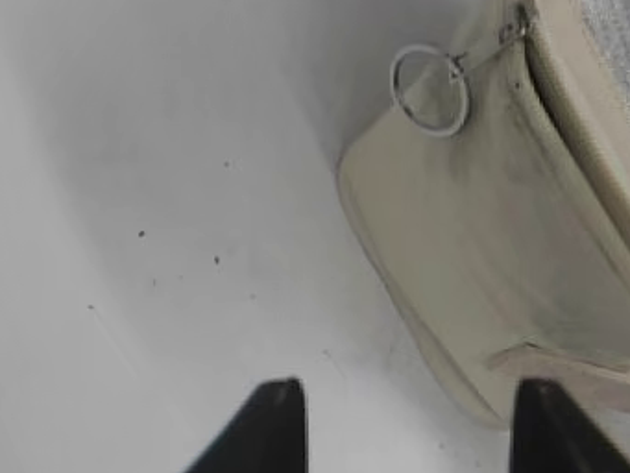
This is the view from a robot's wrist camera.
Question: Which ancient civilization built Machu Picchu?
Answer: The Inca

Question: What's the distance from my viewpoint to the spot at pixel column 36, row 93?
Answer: 34.0cm.

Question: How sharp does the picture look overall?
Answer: Somewhat soft and blurry

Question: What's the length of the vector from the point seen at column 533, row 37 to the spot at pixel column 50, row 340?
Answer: 18.5cm.

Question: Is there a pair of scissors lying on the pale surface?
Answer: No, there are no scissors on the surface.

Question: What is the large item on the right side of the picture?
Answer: A beige fabric pouch or case

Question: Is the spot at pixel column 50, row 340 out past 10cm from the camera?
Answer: Yes.

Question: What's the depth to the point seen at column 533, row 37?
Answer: 23.8cm.

